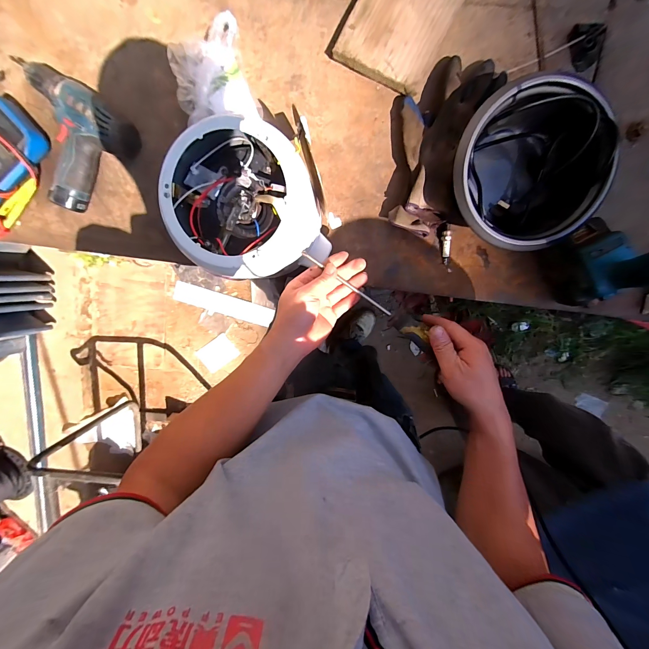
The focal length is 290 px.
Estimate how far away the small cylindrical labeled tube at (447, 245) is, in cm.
47.0
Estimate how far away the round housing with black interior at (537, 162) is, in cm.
40.1
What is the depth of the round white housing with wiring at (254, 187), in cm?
39.7
